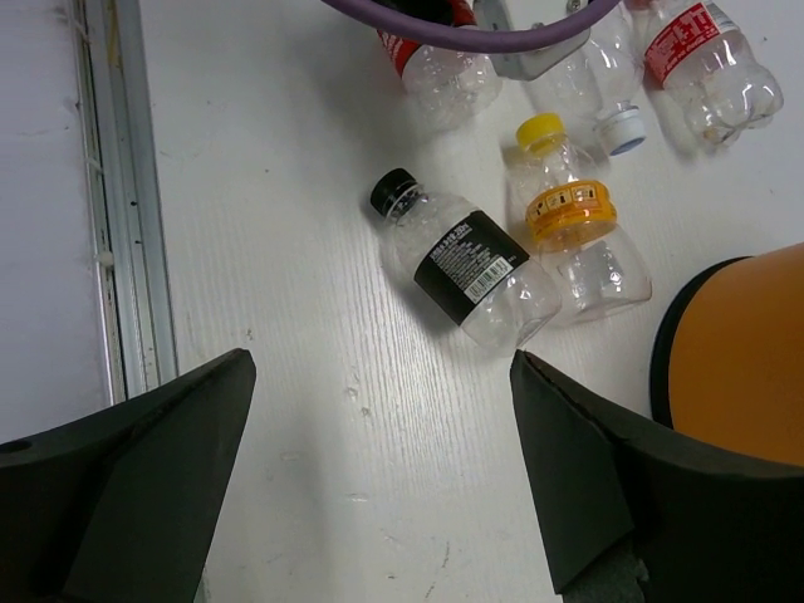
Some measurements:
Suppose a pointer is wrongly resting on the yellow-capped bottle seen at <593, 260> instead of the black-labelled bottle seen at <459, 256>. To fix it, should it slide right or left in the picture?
left
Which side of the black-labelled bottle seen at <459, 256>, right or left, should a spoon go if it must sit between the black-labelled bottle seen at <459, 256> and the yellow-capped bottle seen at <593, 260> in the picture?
right
